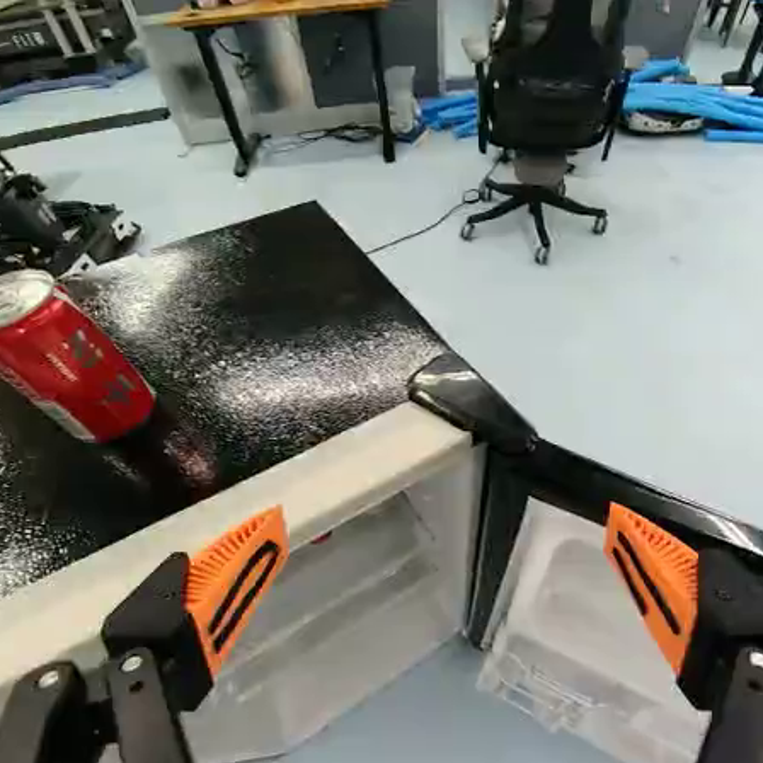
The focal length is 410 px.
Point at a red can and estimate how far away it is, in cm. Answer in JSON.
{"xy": [19, 319], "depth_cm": 21.2}
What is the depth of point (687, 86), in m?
2.600
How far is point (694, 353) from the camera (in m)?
1.432
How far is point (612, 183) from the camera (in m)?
2.173
